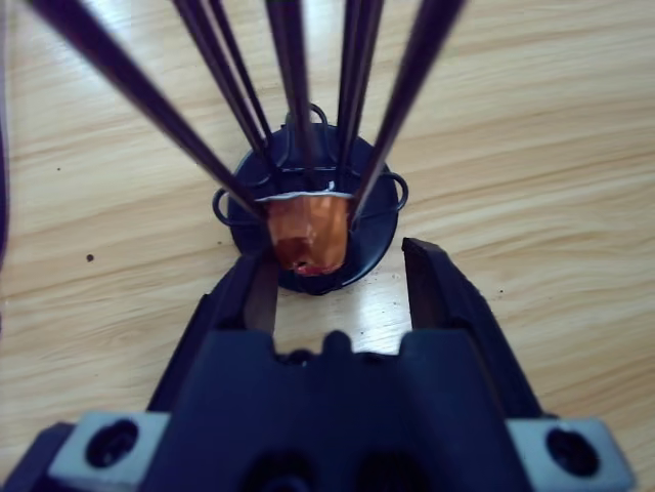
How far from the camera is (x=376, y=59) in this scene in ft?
0.694

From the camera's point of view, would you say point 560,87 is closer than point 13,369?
No

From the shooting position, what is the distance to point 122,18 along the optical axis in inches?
8.13

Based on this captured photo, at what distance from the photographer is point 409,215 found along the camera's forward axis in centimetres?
20.4

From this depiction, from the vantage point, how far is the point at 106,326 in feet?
0.635

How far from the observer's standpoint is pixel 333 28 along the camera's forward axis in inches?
8.30

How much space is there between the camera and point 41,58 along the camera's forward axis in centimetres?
20.3

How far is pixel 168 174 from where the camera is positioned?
0.659 feet

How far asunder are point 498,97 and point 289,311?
206 millimetres

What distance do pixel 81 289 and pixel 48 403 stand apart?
0.076 m

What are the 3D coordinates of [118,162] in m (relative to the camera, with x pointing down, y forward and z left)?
(-0.065, 0.200, 0.145)

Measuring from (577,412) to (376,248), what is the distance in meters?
0.175

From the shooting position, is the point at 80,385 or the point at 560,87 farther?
the point at 560,87

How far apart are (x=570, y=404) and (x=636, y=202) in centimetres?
14.9

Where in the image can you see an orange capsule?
(308, 234)

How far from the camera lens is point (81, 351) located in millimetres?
192

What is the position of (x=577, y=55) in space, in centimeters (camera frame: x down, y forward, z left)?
(-15.0, 21.6, -17.7)
